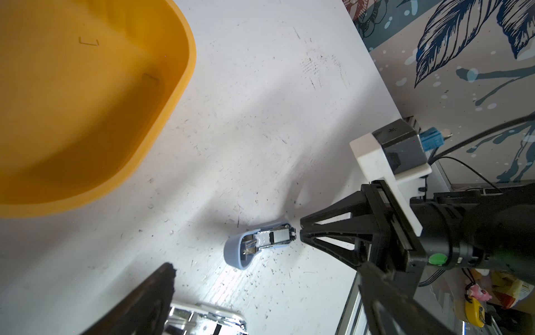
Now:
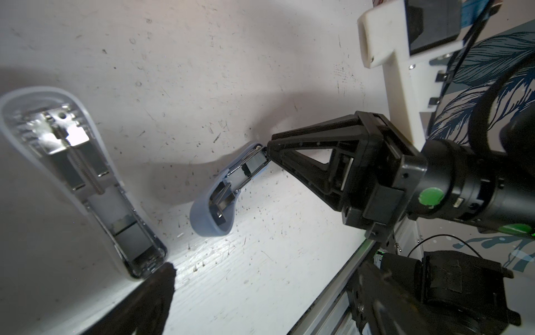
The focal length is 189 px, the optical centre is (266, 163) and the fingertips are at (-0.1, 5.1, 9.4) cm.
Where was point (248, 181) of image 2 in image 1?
[272, 246]
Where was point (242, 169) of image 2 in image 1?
[268, 235]
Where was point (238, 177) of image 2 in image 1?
[265, 240]
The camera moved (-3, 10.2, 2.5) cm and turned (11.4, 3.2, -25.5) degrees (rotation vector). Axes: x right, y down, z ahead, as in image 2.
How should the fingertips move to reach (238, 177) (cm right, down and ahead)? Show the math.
Match in image 1: (265, 240)
Lens distortion: small
Corrected for the turn = (265, 240) rotated by (-11.4, -3.2, 25.5) degrees = (208, 276)
Disparity in y = 276 − 177 = 99 px
Pixels from centre = 276 − 163 = 113 px
Depth = (focal length × move down − pixels from centre × move ahead) / disparity = (189 × 10.2 − 113 × 2.5) / 99 = (1927.8 − 282.5) / 99 = 1645.3 / 99 = 16.6 cm
Right of the camera = (x − centre x) × depth / focal length = (238 − 266) × 16.6 / 189 = -2.5 cm
Down from the camera = (y − centre y) × depth / focal length = (177 − 163) × 16.6 / 189 = 1.2 cm
Offset = (right, down, depth) − fingertips = (-2.5, 1.2, 16.6) − (-0.1, 5.1, 9.4) = (-2.4, -3.9, 7.2) cm
Between the fingers? no
